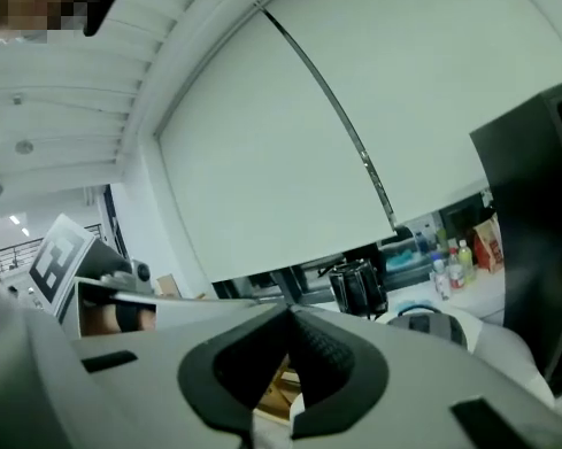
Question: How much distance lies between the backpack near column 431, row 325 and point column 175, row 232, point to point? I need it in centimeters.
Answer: around 195.8 cm

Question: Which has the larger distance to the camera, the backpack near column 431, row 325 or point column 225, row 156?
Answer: point column 225, row 156

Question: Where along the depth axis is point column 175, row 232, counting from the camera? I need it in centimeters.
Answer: around 160.5 cm

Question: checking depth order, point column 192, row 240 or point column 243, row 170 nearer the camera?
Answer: point column 243, row 170

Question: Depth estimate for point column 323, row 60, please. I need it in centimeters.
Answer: around 69.0 cm

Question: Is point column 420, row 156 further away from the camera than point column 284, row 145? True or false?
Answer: false

